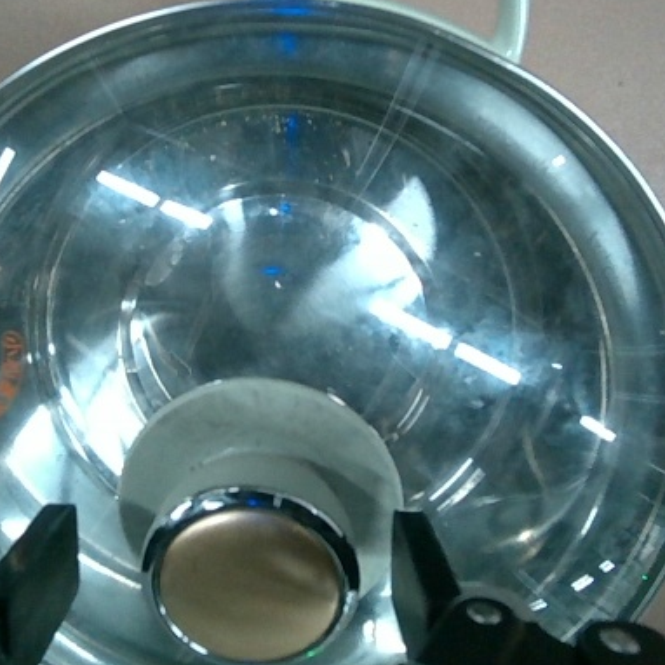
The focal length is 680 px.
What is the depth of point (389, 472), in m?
0.154
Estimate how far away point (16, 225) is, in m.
0.174
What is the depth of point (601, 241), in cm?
17.0
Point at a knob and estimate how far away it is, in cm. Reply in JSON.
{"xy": [251, 570], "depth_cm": 13.0}
